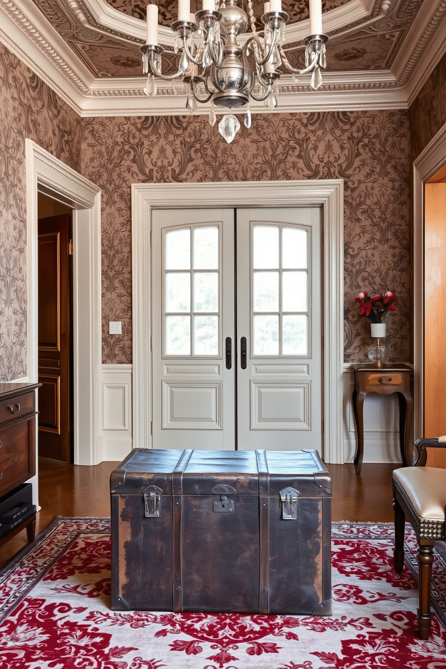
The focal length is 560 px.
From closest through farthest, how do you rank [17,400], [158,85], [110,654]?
[110,654] < [17,400] < [158,85]

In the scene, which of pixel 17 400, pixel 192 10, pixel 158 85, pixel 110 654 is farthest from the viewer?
pixel 158 85

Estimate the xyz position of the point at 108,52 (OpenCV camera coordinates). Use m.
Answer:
(-0.90, -2.21, 4.40)

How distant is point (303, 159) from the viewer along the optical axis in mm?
5090

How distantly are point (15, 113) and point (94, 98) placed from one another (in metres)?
1.56

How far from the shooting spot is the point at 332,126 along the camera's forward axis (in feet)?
16.6

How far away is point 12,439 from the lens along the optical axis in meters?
3.04

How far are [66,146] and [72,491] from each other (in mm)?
2839

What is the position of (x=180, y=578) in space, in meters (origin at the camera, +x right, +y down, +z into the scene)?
(-0.18, 1.05, 2.42)

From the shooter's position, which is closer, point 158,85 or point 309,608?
point 309,608

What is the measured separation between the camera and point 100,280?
17.1 feet

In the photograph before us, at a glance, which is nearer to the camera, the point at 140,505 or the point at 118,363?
the point at 140,505

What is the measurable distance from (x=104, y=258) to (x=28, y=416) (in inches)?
92.6

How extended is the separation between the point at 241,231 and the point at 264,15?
3.07 metres

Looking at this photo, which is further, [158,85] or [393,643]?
[158,85]

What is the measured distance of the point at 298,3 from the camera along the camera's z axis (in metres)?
3.85

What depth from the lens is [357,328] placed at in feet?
16.8

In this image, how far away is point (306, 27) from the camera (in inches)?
162

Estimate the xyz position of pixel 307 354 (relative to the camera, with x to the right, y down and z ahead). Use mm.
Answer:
(780, 189, 5195)

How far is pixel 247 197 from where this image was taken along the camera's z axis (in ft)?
16.8

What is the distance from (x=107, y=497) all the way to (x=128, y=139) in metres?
3.18

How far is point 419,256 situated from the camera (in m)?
4.57

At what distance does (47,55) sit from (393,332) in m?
3.61
